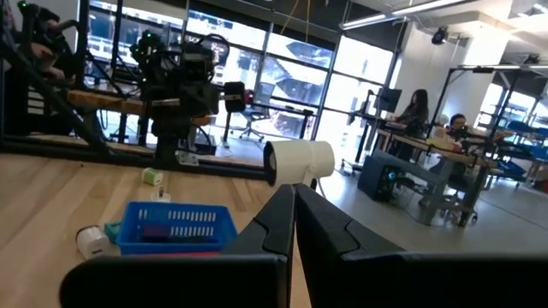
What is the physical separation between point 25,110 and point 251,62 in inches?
123.62

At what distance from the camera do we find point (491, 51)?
4.218 meters

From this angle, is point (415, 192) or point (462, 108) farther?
point (462, 108)

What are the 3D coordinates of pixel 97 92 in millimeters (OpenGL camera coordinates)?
(-1001, 336, -1584)

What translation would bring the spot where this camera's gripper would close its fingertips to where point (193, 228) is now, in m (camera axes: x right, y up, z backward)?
(-0.137, -0.105, -0.341)

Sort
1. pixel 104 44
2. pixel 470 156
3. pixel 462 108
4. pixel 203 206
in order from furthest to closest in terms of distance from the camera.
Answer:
pixel 462 108 → pixel 104 44 → pixel 470 156 → pixel 203 206

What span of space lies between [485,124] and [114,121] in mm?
4270

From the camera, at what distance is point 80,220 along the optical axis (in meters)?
0.433

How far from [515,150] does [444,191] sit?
1660mm

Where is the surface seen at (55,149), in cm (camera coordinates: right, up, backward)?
(-49.8, 0.5, -63.4)

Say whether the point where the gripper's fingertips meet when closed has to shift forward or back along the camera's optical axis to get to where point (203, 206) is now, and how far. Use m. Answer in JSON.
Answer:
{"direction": "forward", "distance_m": 0.341}

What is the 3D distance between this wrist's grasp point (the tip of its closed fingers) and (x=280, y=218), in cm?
3.5

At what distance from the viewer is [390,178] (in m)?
3.357

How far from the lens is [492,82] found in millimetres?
3601

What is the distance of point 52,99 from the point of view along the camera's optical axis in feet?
1.963

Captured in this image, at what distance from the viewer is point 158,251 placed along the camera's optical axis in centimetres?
33.0

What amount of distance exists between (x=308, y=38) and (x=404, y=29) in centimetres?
158.3

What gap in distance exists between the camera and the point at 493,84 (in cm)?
362.1

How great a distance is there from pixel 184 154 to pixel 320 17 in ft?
13.640

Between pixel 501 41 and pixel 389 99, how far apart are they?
218.9 cm

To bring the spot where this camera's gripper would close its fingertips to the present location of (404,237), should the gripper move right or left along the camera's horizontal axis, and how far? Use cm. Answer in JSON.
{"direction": "right", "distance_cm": 120.9}

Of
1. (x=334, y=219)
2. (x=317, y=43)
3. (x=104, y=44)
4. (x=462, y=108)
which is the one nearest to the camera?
(x=334, y=219)

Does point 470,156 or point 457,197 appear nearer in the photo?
point 470,156

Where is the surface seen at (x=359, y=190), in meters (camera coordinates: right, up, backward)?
(1.122, -0.501, -3.616)

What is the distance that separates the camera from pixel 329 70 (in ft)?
14.502

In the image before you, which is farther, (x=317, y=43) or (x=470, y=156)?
(x=317, y=43)

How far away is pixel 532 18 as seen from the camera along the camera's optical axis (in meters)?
3.560
